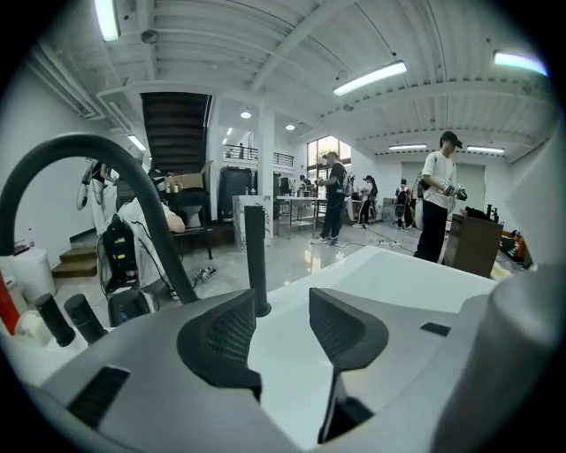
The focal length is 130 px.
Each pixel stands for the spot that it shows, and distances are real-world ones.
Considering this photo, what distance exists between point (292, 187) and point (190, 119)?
13.337 feet

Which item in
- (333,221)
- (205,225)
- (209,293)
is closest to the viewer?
(209,293)

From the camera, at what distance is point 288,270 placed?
2087 millimetres

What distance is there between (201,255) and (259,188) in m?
2.093

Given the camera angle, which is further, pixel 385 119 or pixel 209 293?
pixel 385 119

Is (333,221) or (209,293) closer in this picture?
(209,293)

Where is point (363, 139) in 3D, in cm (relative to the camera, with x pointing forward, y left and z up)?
(548.1, -381.1, 411.8)

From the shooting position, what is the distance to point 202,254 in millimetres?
2439

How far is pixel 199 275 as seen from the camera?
1.632 metres

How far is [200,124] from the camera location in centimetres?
313.0

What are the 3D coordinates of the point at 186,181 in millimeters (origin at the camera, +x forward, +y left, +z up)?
(2331, 2082, 840)

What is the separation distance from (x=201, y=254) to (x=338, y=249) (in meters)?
2.989

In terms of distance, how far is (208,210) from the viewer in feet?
10.089

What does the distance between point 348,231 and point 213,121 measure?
17.454ft

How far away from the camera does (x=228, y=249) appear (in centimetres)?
280.9

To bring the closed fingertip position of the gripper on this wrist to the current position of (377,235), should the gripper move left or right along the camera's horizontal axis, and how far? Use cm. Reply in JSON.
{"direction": "right", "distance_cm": 300.5}

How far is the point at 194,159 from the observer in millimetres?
3997

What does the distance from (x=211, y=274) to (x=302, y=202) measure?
3.101 m

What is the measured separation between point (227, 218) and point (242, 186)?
93.3cm

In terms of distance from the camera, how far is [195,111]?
2.725m

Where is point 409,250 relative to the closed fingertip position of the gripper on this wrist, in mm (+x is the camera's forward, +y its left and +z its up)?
(2537, -3098, -668)

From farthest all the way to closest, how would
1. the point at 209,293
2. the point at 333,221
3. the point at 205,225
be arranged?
the point at 333,221 → the point at 205,225 → the point at 209,293

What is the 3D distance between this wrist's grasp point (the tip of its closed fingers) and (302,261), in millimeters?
2397

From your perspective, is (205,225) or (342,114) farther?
(342,114)

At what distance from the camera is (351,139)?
5.633 m

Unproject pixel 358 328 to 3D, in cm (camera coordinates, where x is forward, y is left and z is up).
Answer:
(7.8, -5.4, -8.0)

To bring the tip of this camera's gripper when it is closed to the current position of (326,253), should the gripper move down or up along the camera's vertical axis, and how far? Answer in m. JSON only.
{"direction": "down", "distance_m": 0.609}
